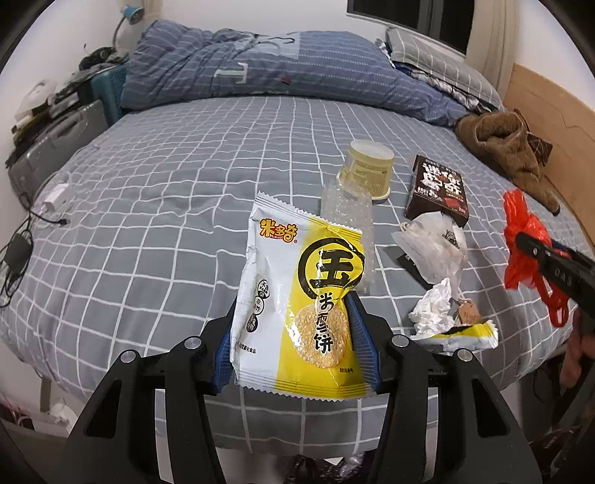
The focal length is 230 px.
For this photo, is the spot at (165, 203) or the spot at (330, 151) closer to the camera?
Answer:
the spot at (165, 203)
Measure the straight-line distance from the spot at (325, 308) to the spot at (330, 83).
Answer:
84.3cm
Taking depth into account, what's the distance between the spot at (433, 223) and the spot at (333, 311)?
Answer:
20.3cm
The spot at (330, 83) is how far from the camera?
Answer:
67.6cm
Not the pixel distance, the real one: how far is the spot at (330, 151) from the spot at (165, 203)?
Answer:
31.7cm
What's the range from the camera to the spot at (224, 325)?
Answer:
8.9cm
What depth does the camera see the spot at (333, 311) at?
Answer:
11.3cm
